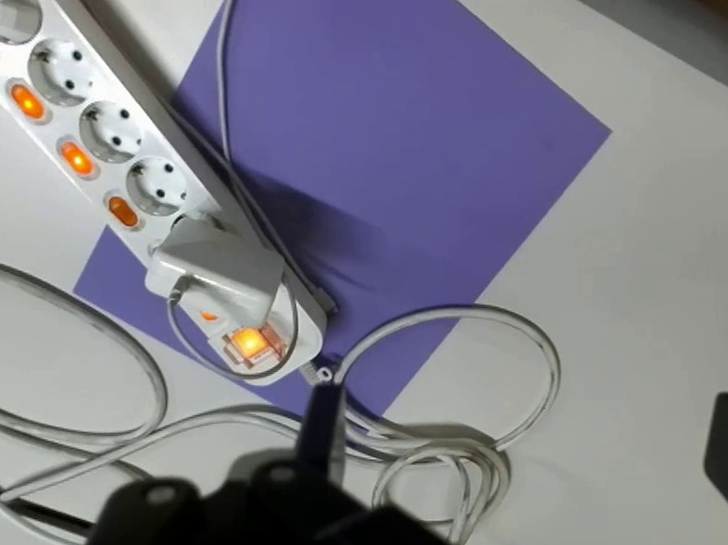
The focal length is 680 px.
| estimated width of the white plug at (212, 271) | 2.9 inches |
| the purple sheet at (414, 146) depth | 18.7 inches |
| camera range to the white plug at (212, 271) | 15.5 inches |
